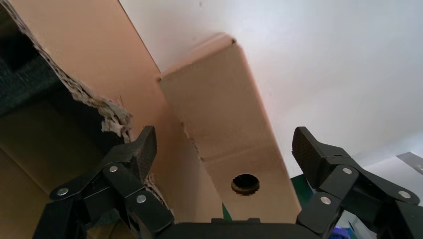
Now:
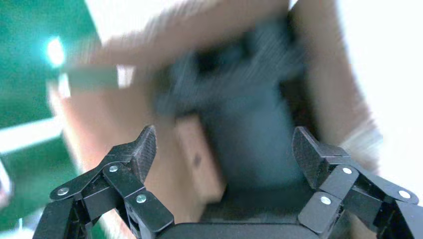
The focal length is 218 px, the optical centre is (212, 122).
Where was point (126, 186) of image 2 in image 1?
on the gripper
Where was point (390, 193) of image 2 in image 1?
on the gripper
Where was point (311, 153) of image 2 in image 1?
on the gripper
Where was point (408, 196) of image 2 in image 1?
on the gripper
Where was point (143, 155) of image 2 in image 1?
on the gripper
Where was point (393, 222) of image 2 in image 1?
on the gripper
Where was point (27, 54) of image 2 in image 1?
out of view
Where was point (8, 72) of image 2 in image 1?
out of view
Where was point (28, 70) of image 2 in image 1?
out of view
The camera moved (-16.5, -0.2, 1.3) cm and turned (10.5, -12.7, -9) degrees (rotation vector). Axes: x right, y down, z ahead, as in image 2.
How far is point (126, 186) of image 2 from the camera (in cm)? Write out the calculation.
Same point in image 1: it moves with the camera, so can't triangulate
Depth ≈ 9.3 cm
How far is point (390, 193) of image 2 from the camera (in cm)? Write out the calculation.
Same point in image 1: it moves with the camera, so can't triangulate
Depth ≈ 9.1 cm
